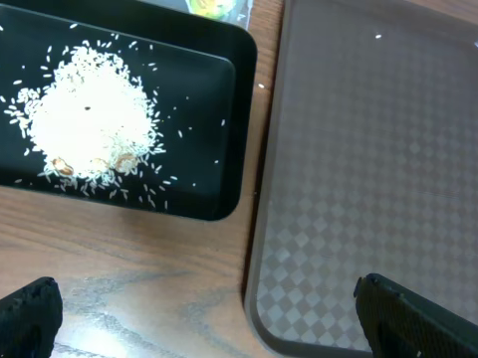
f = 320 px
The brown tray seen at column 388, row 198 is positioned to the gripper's right.
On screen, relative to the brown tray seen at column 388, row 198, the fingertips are lower.
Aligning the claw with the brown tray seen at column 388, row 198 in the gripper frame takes 193 mm to the right and 96 mm down.
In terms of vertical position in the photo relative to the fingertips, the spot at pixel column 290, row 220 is further up.
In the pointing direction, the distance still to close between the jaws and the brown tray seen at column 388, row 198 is 228 mm.
